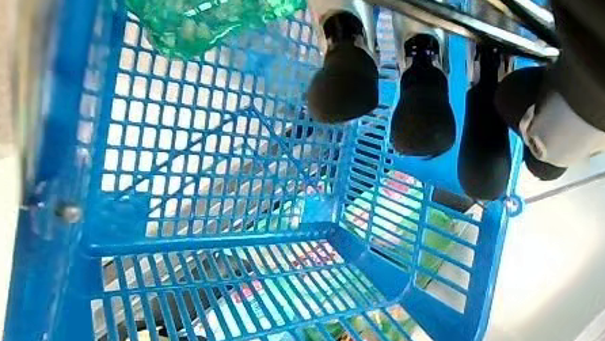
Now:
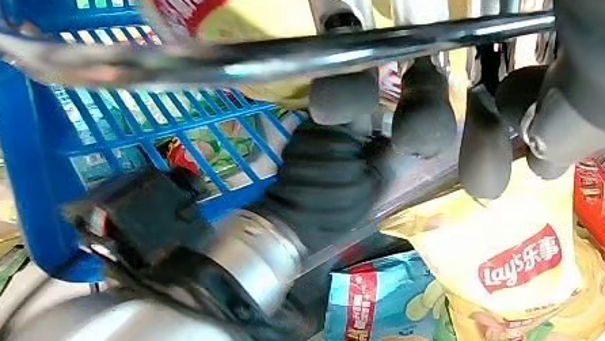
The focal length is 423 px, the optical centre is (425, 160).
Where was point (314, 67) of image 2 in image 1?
moved
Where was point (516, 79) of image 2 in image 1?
on the gripper
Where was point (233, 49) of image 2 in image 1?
moved
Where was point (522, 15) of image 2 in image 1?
moved
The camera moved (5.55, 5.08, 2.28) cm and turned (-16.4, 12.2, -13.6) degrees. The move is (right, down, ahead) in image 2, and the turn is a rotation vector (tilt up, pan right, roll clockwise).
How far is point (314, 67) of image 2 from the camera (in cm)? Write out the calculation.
Same point in image 1: it moved, so can't triangulate
Estimated depth ≈ 9.1 cm
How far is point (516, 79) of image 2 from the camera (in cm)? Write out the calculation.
Same point in image 1: it moves with the camera, so can't triangulate
Estimated depth ≈ 12.0 cm
